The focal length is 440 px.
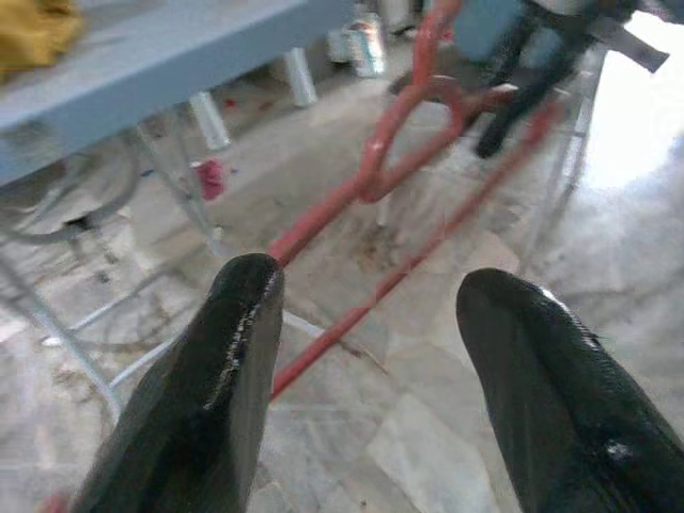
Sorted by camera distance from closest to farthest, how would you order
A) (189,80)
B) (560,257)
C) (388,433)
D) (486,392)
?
1. (486,392)
2. (189,80)
3. (388,433)
4. (560,257)

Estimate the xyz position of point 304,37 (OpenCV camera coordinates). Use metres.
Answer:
(-0.046, -0.234, 0.467)

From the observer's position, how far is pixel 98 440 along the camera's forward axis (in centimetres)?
92.4

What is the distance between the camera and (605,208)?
116.8 cm

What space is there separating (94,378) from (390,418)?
578 millimetres

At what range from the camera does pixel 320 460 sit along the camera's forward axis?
0.830 meters

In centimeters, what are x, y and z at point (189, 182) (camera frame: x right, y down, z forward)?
(-31.2, -14.7, 86.4)

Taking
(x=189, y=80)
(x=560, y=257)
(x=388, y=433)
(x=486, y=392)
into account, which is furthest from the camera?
(x=560, y=257)

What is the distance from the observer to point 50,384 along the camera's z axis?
41.00 inches

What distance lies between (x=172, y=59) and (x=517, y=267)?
2.975ft

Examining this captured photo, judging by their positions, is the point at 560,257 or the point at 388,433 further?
the point at 560,257

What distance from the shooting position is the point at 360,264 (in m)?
1.145

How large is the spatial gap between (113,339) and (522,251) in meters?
1.057

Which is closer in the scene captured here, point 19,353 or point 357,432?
point 357,432

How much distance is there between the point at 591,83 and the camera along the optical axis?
2.888ft

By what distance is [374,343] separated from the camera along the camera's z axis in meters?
0.974

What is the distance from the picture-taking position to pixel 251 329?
0.070m

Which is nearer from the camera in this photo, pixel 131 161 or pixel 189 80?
pixel 189 80

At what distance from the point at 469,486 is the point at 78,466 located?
0.775 m

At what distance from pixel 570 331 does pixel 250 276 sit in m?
0.058

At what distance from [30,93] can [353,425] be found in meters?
0.736

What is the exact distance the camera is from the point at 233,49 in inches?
16.66

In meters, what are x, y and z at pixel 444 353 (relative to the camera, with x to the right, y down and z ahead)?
(0.207, 0.207, 0.931)
